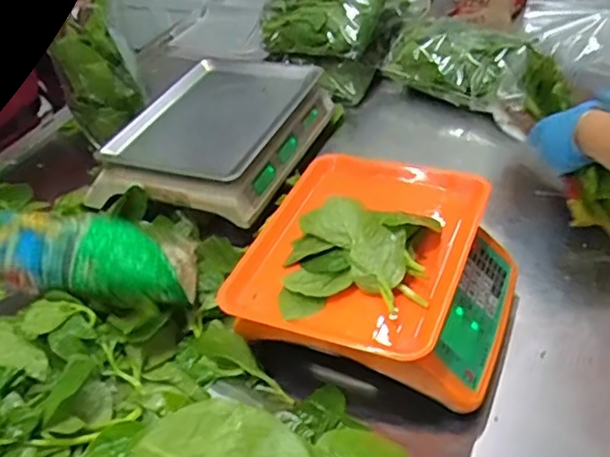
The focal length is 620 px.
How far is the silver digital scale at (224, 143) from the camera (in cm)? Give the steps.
Edge pixels: (86, 204), (321, 71)
Physical size ≈ 43.0 cm
Size in the image = √((321 - 86)² + (204 - 71)²) = 270 px
Depth = focal length × physical size / size in the image = 620 × 43.0 / 270 = 98.7 cm
